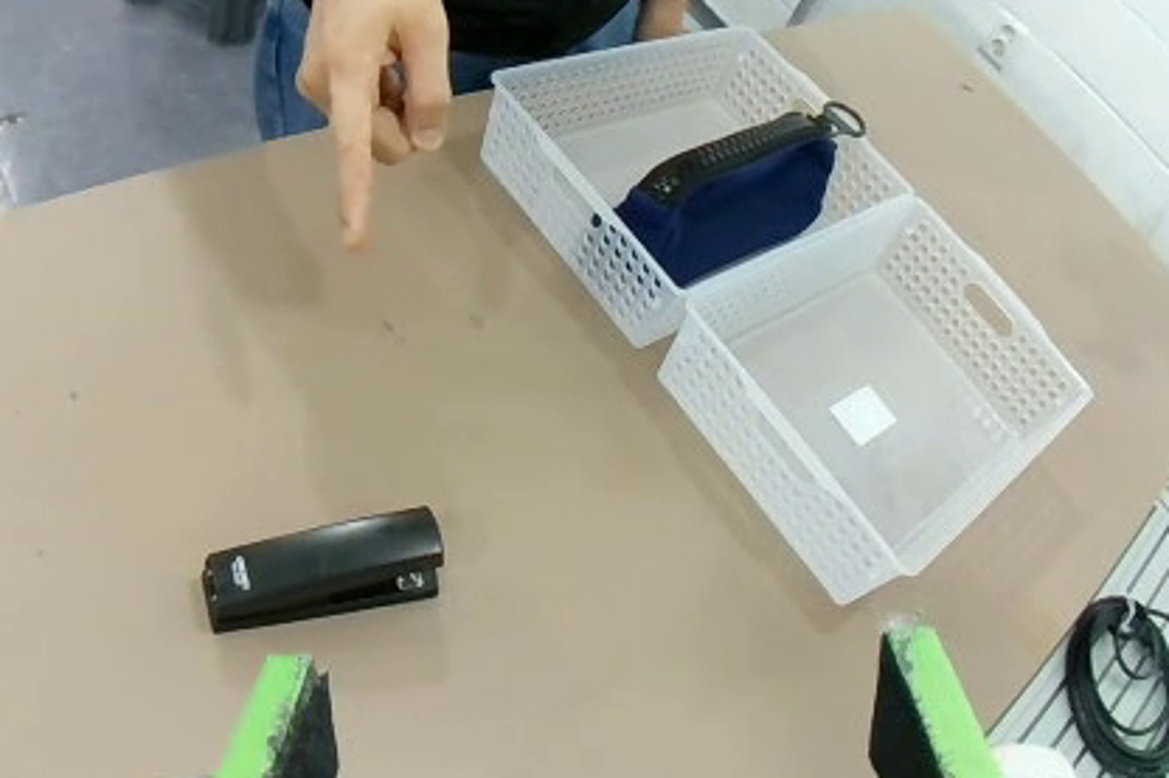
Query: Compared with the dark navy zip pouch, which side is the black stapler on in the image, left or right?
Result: left
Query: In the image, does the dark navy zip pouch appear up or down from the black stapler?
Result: up
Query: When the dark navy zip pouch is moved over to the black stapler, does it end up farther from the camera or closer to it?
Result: closer
